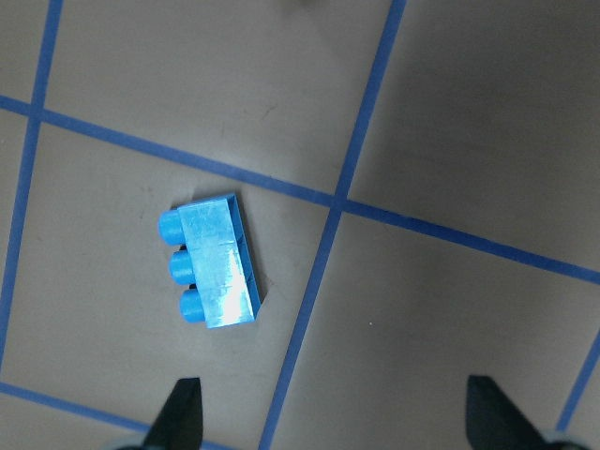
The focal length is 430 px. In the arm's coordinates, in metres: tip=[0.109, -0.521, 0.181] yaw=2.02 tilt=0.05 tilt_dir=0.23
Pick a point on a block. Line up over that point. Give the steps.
Block: at (213, 262)
Spot straight below the gripper: (322, 260)
Error right in the picture ~ -0.080 m
Error up in the picture ~ 0.007 m
Picture right, in the arm's axes = (cos(yaw), sin(yaw)) = (cos(2.02), sin(2.02)) = (-0.434, 0.901)
Picture up, in the arm's axes = (-sin(yaw), cos(yaw)) = (-0.901, -0.434)
Move = error right * picture right + error up * picture up = -0.080 * (-0.434, 0.901) + 0.007 * (-0.901, -0.434) = (0.028, -0.075) m
Goal = tip + move = (0.109, -0.521) + (0.028, -0.075) = (0.137, -0.596) m
Length of the move = sqrt(0.028**2 + (-0.075)**2) = 0.080 m
Lined up before moving (within 0.02 m)? 0.080 >= 0.02, so no
